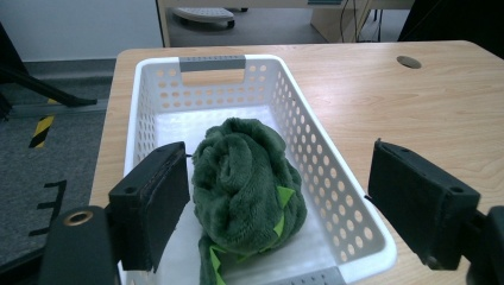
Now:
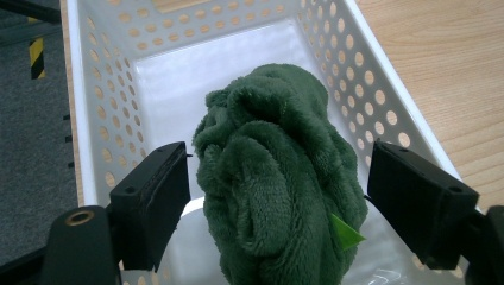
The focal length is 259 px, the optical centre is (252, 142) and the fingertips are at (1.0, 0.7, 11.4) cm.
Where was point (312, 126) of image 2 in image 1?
[269, 137]
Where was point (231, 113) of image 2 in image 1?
[223, 131]
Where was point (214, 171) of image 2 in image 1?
[208, 158]
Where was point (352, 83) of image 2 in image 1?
[304, 144]
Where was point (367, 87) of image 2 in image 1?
[312, 144]
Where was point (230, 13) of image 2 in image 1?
[227, 95]
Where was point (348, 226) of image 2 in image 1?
[287, 189]
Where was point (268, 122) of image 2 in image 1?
[244, 134]
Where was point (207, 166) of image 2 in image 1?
[203, 158]
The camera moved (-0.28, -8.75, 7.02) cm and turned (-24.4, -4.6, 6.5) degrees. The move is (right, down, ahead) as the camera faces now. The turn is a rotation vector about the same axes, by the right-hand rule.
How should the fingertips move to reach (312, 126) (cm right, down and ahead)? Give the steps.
In image 1: (269, 137)
Lens distortion: small
Without the rotation = (269, 137) rotated by (24.4, 4.6, -6.5) degrees = (286, 14)
Parallax in y = 14 - 126 = -112 px
Pixels from centre = 14 - 142 = -128 px
Depth = (focal length * move down - pixels from centre * move ahead) / parallax = (259 * (-8.75) - (-128) * 7.02) / (-112) = (-2266.25 - (-898.56)) / (-112) = -1367.69 / (-112) = 12.2 cm
Right of the camera = (x - centre x) * depth / focal length = (312 - 252) * 12.2 / 259 = 2.8 cm
Down from the camera = (y - centre y) * depth / focal length = (126 - 142) * 12.2 / 259 = -0.8 cm
From the fingertips = (right, down, depth) - fingertips = (2.8, -0.8, 12.2) - (1.0, 0.7, 11.4) = (1.8, -1.5, 0.8) cm
Would closing now pinch that exact spot? maybe
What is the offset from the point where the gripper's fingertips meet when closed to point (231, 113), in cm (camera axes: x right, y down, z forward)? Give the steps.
In image 1: (223, 131)
Lens distortion: small
Without the rotation = (223, 131) rotated by (24.4, 4.6, -6.5) degrees = (234, 14)
Parallax in y = 14 - 113 = -99 px
Pixels from centre = 14 - 142 = -128 px
Depth = (focal length * move down - pixels from centre * move ahead) / parallax = (259 * (-8.75) - (-128) * 7.02) / (-99) = (-2266.25 - (-898.56)) / (-99) = -1367.69 / (-99) = 13.8 cm
Right of the camera = (x - centre x) * depth / focal length = (231 - 252) * 13.8 / 259 = -1.1 cm
Down from the camera = (y - centre y) * depth / focal length = (113 - 142) * 13.8 / 259 = -1.5 cm
From the fingertips = (right, down, depth) - fingertips = (-1.1, -1.5, 13.8) - (1.0, 0.7, 11.4) = (-2.1, -2.2, 2.4) cm
Would closing now pinch that exact spot? no
